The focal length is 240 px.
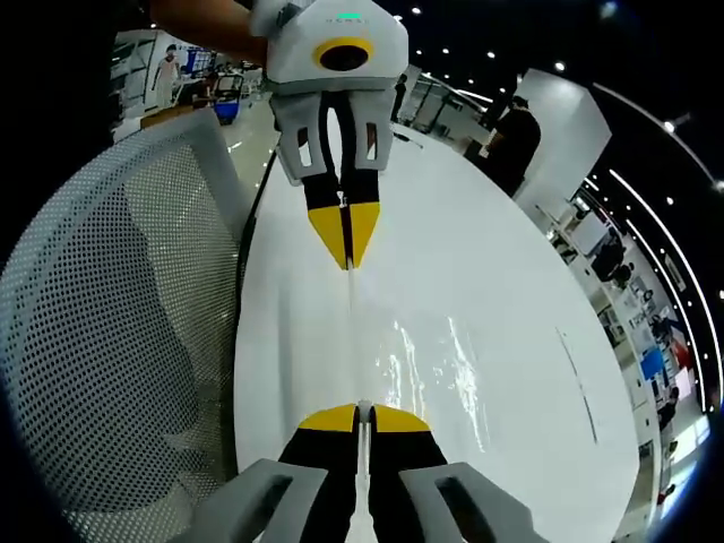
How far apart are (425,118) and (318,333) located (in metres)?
5.420

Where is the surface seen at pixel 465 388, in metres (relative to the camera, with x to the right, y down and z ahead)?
(0.115, 0.111, 0.232)

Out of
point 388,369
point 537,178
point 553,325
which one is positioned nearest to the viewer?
point 388,369

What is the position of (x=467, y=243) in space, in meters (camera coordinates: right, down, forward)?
(0.218, -0.091, 0.453)

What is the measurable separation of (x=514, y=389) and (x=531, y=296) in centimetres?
27.2

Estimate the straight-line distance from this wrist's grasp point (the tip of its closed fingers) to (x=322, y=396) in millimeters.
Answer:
76

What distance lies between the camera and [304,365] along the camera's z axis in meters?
0.192

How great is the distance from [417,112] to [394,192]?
5121 mm

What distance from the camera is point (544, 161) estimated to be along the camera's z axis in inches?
67.36

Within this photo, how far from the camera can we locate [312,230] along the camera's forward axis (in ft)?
1.001

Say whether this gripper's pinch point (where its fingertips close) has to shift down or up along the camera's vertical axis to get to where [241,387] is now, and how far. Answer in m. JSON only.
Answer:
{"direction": "down", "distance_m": 0.022}

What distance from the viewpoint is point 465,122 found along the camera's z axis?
3537mm

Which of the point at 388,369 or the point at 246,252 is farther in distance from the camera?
the point at 246,252

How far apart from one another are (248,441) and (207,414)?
1.45 inches

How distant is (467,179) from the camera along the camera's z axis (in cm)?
88.6

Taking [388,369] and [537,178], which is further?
[537,178]

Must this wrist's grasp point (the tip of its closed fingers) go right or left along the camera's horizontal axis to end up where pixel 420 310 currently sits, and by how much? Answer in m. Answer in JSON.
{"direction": "right", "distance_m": 0.060}

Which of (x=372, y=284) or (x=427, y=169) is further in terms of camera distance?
(x=427, y=169)

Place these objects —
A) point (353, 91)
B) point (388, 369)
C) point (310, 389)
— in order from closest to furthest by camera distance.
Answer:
point (353, 91), point (310, 389), point (388, 369)

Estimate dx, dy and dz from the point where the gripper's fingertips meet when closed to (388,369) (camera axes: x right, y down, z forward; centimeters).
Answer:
(1.5, 2.2, 9.1)

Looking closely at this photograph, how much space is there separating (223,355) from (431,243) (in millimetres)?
348

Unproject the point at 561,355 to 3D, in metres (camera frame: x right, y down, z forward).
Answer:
(0.411, 0.138, 0.351)

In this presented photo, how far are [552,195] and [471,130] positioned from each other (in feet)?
8.864

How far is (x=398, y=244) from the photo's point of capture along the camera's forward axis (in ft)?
1.159

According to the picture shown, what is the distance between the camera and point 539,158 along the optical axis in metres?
1.744

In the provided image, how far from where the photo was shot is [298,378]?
7.23 inches

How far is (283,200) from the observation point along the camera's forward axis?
0.326 m
